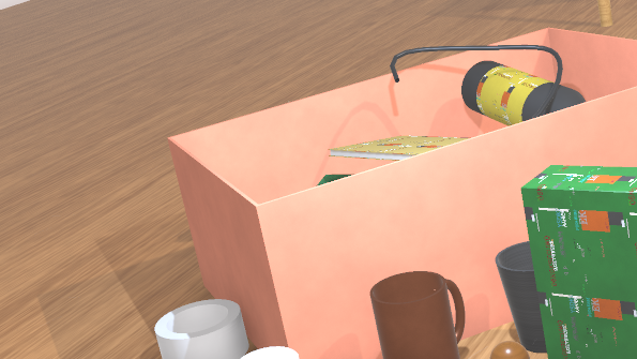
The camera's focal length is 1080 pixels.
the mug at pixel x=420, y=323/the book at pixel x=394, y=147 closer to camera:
mug
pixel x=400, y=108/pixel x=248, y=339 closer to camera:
pixel x=248, y=339
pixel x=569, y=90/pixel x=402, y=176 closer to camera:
pixel x=402, y=176
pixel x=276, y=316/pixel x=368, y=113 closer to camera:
pixel x=276, y=316
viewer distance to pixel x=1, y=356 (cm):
142
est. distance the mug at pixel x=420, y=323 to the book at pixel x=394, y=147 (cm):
32
